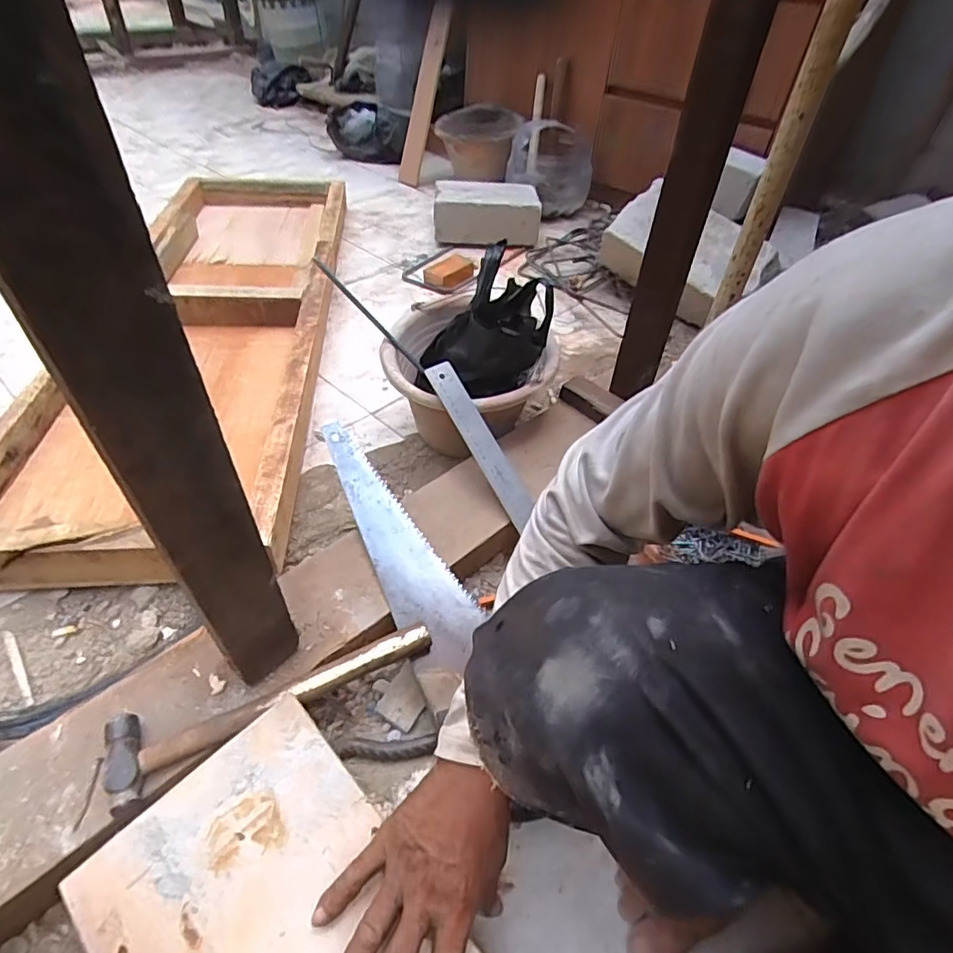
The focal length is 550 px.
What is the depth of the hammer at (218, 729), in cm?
52.1
